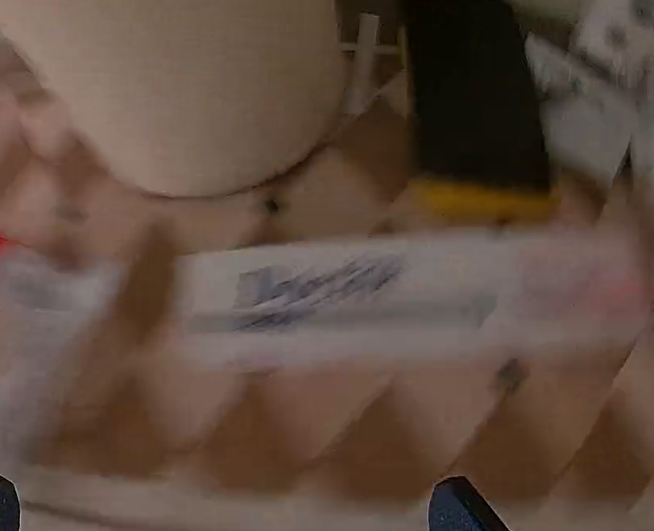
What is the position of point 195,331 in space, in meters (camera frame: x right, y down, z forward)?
(-0.061, 0.031, 0.226)

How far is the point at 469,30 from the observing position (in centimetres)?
26.2

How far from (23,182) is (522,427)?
0.31m

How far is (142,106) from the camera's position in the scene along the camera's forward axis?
0.20m

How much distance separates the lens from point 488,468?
19.7 centimetres

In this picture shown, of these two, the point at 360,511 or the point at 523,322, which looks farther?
the point at 523,322

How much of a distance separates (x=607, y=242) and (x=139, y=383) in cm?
24.4

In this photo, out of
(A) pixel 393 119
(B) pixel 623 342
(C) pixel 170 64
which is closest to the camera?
(C) pixel 170 64

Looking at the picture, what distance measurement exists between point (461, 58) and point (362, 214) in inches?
4.31

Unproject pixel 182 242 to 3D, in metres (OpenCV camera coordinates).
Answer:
(-0.072, -0.012, 0.244)

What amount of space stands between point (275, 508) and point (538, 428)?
0.12 m

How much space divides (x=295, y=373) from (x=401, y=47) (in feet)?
0.68

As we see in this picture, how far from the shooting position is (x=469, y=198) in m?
0.23

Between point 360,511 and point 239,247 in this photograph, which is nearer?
point 360,511

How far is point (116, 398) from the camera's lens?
8.42 inches

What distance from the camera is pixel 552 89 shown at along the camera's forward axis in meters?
0.25

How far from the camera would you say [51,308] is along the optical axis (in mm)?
225

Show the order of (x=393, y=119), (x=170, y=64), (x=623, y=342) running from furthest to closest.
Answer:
(x=393, y=119) → (x=623, y=342) → (x=170, y=64)

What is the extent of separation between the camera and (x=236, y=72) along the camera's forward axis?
19.3 cm

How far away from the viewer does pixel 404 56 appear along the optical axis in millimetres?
262

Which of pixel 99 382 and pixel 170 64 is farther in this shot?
pixel 99 382

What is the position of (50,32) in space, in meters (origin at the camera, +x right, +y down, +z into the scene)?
(-0.097, -0.092, 0.152)
